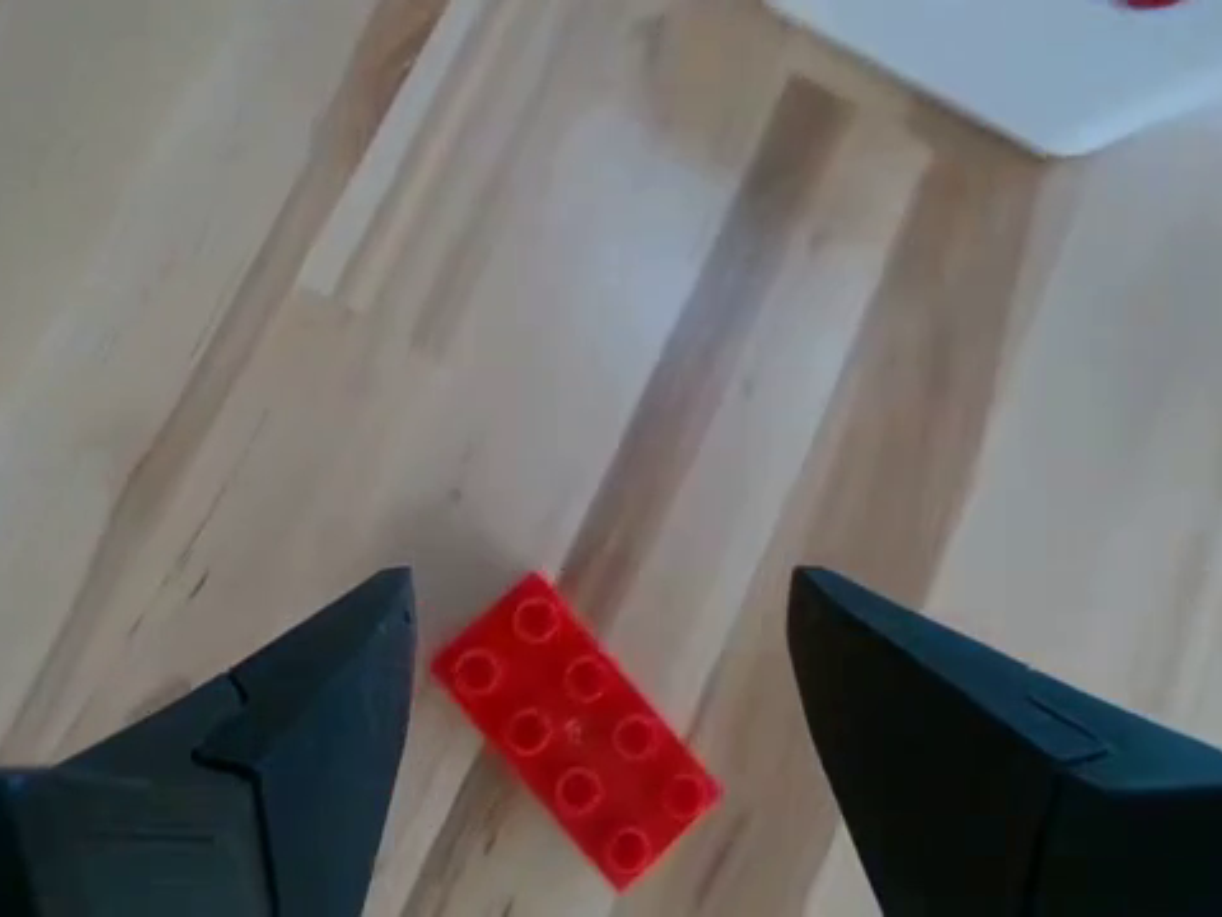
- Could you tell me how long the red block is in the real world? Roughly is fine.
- about 0.06 m
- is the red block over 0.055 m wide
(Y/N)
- N
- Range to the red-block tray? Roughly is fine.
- about 0.20 m
